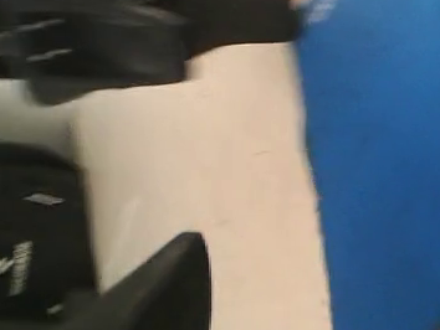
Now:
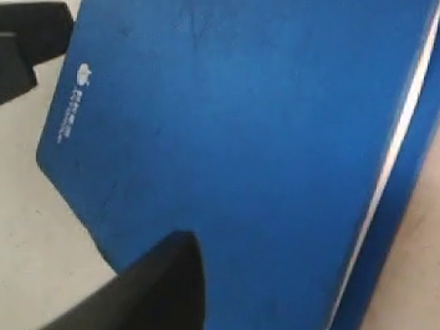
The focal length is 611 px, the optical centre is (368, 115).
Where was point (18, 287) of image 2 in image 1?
[261, 112]
